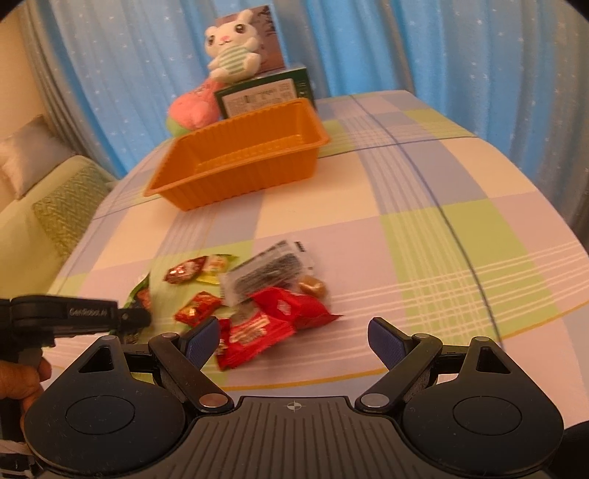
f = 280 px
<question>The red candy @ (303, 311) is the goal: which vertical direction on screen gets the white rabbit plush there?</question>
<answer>Down</answer>
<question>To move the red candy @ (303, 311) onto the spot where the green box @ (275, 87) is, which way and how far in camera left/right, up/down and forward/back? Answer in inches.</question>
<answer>Left: 1.8 in, up: 15.2 in, forward: 11.7 in</answer>
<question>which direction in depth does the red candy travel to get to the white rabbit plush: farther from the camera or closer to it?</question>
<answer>Farther</answer>
